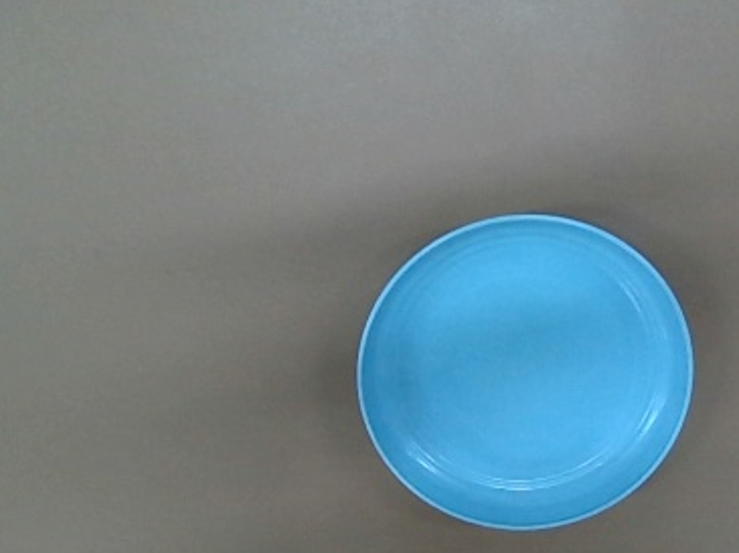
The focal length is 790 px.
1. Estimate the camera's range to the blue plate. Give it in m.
0.480 m.
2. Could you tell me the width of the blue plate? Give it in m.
0.197 m.
